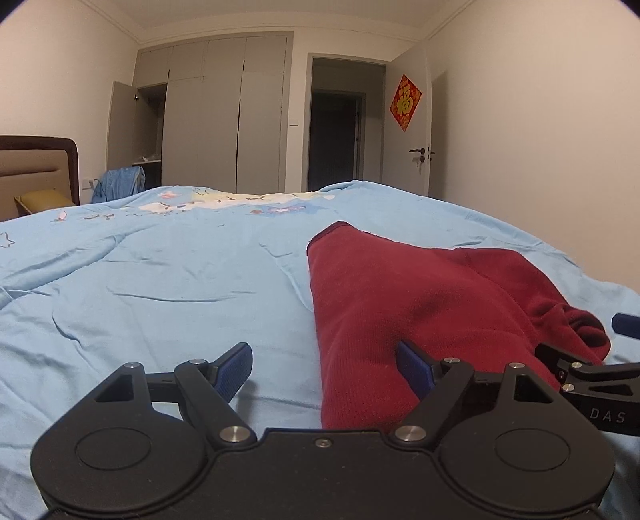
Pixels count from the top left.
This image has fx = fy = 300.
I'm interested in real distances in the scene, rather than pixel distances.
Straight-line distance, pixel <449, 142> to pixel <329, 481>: 2.71 m.
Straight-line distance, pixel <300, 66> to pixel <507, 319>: 3.06 m.
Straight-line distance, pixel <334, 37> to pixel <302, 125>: 1.05 m.
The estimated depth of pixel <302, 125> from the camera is 2.60 m.
